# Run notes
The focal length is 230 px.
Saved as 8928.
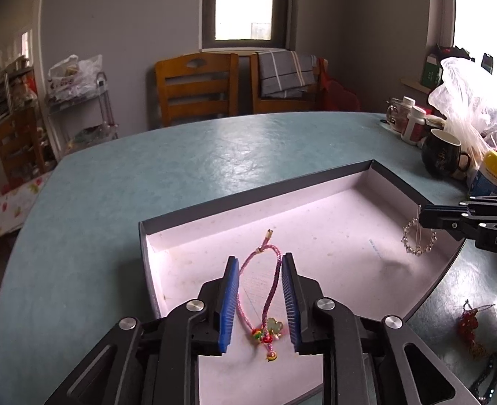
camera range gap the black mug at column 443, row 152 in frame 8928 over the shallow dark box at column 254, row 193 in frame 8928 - 7.0 cm.
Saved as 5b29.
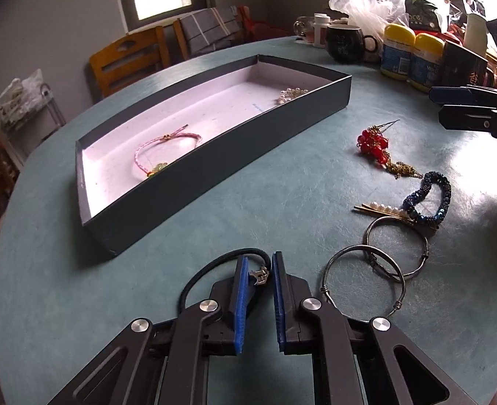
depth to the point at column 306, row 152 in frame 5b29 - 19.1 cm.
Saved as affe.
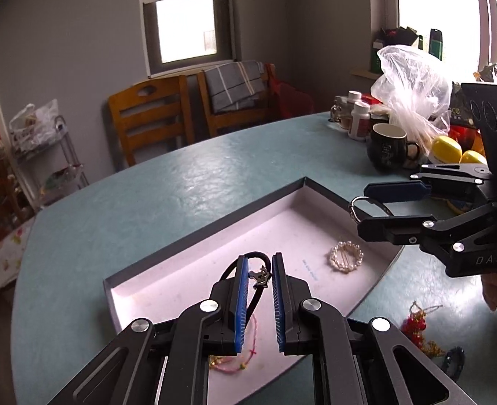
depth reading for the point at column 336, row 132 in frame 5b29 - 20.8 cm.
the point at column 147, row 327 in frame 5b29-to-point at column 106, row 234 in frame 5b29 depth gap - 6.6 cm.
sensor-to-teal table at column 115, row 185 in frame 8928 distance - 29.9 cm.
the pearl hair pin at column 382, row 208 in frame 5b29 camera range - 13.8 cm.
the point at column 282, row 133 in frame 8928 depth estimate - 42.9 cm.
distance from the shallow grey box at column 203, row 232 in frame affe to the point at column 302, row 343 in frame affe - 20.1 cm.
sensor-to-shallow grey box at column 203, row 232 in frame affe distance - 25.2 cm.
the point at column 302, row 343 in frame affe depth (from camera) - 6.4 cm.
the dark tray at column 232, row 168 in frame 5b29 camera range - 18.0 cm.
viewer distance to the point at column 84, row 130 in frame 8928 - 89.8 cm.
